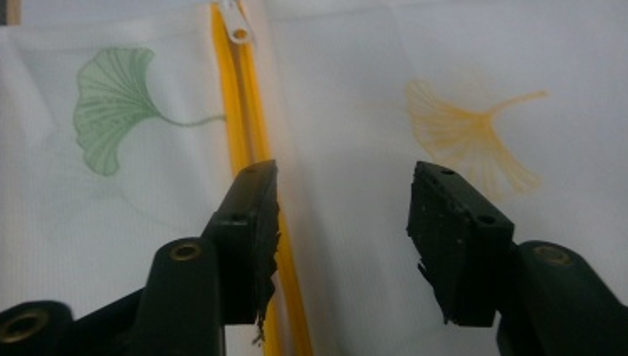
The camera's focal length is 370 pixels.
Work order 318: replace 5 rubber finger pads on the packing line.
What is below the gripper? White fabric printed with leaf designs is spread out below the gripper.
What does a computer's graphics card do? It processes and renders images so they can be shown on a display.
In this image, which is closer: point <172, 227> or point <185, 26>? point <172, 227>
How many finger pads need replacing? The work order calls for 5 rubber finger pads to be replaced.
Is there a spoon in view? No, there isn't.
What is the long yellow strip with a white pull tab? A zipper
